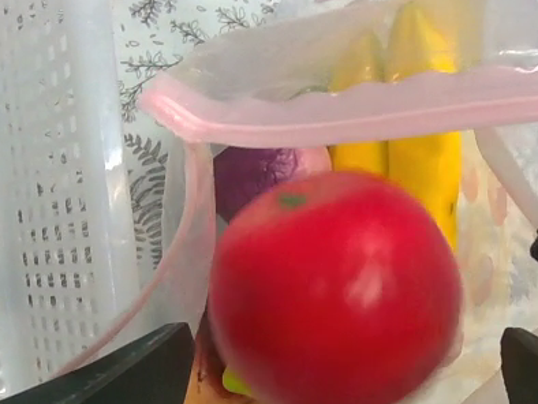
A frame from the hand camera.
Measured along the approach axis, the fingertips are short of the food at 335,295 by 0.5 inches.
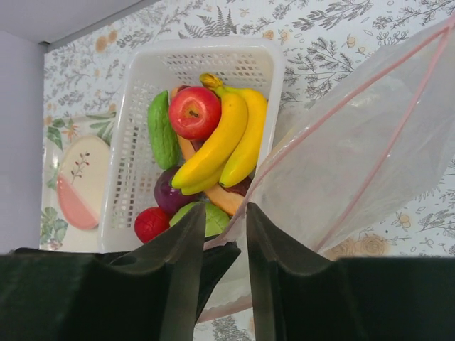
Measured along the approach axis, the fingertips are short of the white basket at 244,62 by 10.3 inches.
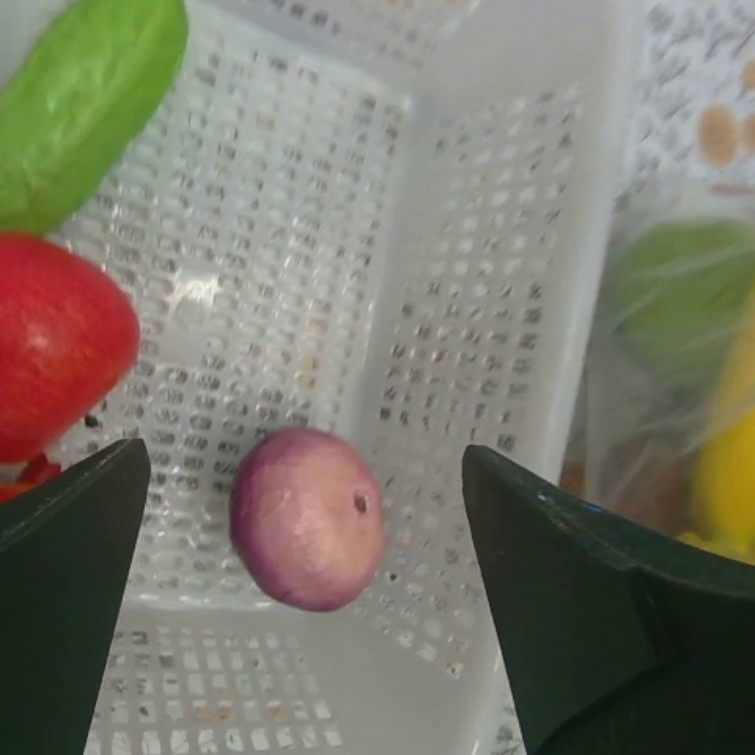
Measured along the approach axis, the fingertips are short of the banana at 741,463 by 2.7 inches.
